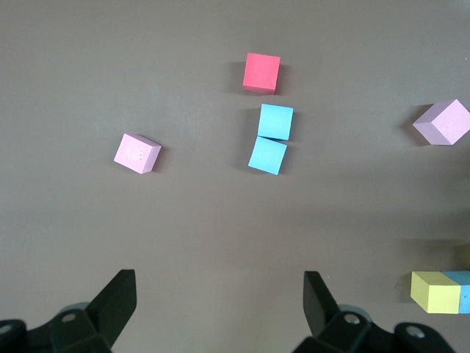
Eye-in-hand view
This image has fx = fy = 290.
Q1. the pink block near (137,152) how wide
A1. About 3.0 inches

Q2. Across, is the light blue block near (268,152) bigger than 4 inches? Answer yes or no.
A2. No

